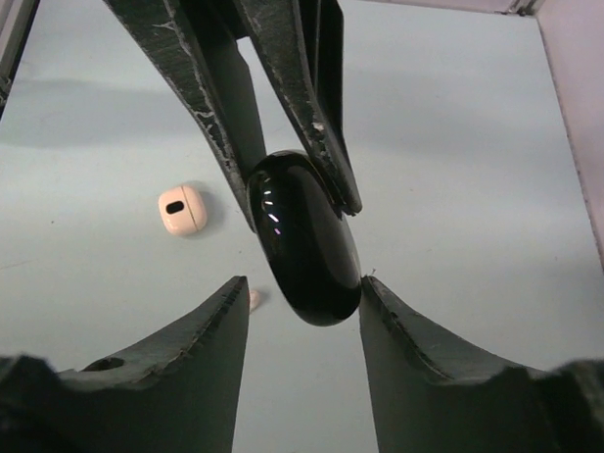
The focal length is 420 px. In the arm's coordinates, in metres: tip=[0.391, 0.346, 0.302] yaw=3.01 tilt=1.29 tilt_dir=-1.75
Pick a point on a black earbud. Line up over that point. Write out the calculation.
Black earbud: pixel (302, 230)
Spot straight below the gripper: (303, 285)
Gap right in the image ≈ -0.005 m
Gap up in the image ≈ 0.003 m
Image right, in the arm's axes = (cos(yaw), sin(yaw)) = (cos(3.01), sin(3.01)) = (-0.991, 0.131)
Image up, in the arm's axes = (-sin(yaw), cos(yaw)) = (-0.131, -0.991)
Move = gap right · image right + gap up · image up = -0.005 · (-0.991, 0.131) + 0.003 · (-0.131, -0.991) = (0.005, -0.004) m
Target = tip + move = (0.391, 0.346) + (0.005, -0.004) = (0.396, 0.342) m
Distance to move = √(0.005² + (-0.004)²) = 0.006 m
Lined up before the move (within 0.02 m)? 0.006 < 0.02, so yes
